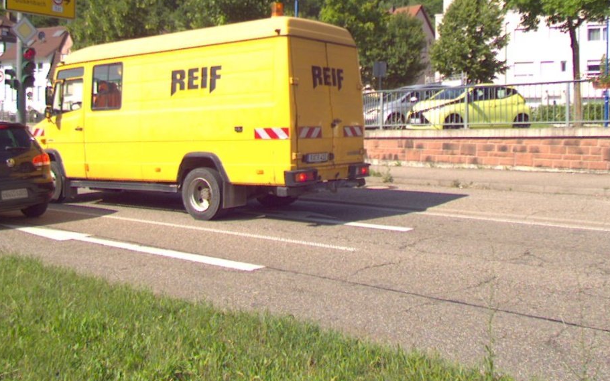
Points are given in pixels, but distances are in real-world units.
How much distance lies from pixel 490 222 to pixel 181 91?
184 inches

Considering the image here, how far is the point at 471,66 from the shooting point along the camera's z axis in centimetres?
3898

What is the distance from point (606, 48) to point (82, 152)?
51.7m

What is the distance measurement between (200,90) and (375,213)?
10.2 ft

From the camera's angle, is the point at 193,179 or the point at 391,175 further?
the point at 391,175

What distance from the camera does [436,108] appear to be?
54.5 feet

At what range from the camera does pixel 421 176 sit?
14289 mm

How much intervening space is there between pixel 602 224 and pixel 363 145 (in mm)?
3327

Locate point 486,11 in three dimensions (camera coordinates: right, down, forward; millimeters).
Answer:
(10530, -10147, 38798)

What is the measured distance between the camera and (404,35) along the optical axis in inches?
1983

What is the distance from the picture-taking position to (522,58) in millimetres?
56122

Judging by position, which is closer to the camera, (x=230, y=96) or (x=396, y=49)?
(x=230, y=96)

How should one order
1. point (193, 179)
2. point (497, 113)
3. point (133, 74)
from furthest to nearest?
point (497, 113) → point (133, 74) → point (193, 179)

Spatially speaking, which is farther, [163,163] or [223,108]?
[163,163]

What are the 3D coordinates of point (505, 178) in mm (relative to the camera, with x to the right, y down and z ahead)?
(3970, -259, 13657)

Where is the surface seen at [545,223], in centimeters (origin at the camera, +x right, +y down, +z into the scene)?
(308, 40, 896)

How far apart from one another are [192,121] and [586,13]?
36.1ft

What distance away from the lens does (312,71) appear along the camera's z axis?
8992 mm

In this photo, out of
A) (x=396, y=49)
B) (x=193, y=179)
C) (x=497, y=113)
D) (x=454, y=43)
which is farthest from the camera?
(x=396, y=49)

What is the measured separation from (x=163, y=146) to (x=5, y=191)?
229 centimetres

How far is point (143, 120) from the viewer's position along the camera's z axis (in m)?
10.1

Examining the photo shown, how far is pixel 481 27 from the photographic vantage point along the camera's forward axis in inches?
1557

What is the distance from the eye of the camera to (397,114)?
56.9ft
